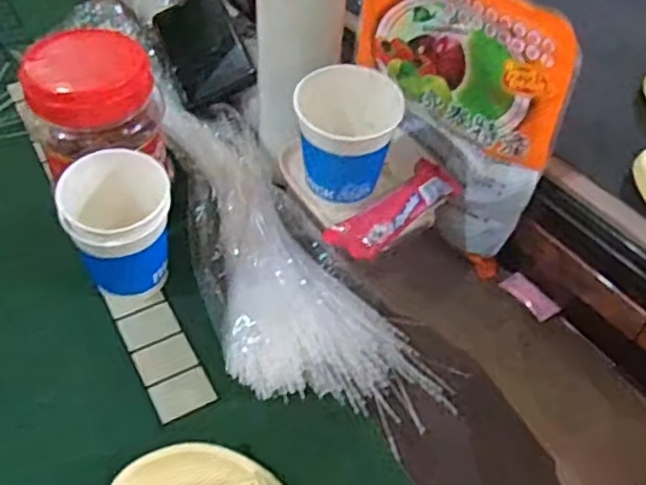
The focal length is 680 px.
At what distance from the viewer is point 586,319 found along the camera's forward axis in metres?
0.512

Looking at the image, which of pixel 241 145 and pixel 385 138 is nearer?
pixel 385 138

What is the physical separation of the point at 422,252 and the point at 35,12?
51.0 centimetres

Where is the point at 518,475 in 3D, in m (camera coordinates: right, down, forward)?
(0.126, 0.150, 0.438)

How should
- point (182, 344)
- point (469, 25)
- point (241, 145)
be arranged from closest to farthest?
point (469, 25)
point (182, 344)
point (241, 145)

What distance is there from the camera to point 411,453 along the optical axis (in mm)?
432

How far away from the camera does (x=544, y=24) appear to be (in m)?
0.386

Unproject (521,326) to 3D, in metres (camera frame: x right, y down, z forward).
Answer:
(0.152, 0.064, 0.521)

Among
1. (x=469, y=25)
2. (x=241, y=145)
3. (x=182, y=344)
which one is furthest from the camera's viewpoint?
(x=241, y=145)

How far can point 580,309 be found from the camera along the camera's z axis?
0.514 meters

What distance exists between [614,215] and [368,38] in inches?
8.54

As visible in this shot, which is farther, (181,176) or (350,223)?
(181,176)

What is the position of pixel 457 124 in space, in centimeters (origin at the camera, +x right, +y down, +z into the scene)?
(9.5, -8.3, 48.2)

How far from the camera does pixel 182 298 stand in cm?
50.8

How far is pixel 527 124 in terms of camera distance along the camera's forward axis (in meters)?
0.442

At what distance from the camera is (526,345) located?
509mm

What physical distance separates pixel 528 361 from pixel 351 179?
0.187m

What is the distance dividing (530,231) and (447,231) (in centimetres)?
6.5

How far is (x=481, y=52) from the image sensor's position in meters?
0.434

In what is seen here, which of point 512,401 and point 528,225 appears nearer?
point 512,401

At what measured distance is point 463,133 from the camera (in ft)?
1.588

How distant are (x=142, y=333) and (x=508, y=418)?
298 mm

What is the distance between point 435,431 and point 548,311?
0.145 meters
